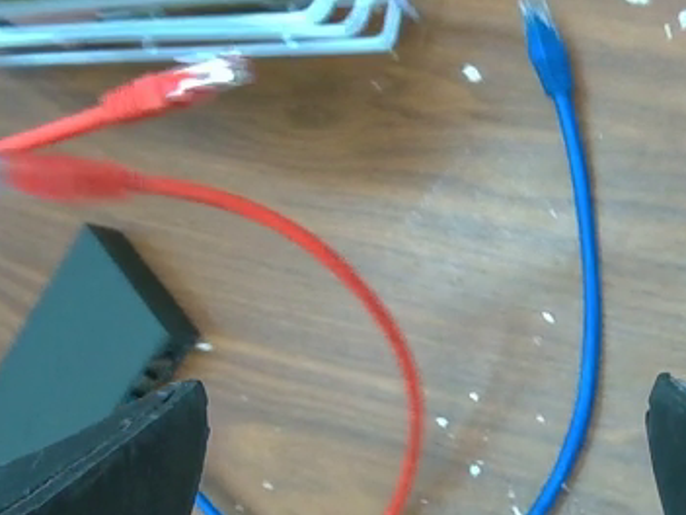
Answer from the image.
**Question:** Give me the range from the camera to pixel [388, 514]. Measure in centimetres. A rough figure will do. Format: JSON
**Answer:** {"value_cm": 34}

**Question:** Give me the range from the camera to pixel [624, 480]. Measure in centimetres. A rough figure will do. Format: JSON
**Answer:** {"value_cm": 28}

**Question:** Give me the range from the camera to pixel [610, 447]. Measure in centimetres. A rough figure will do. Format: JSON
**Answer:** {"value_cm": 29}

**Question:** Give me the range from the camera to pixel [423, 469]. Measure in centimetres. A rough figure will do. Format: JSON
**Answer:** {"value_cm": 34}

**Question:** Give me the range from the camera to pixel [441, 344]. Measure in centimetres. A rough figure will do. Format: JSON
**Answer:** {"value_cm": 34}

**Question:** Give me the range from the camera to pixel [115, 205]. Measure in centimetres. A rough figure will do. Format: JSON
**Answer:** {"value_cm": 49}

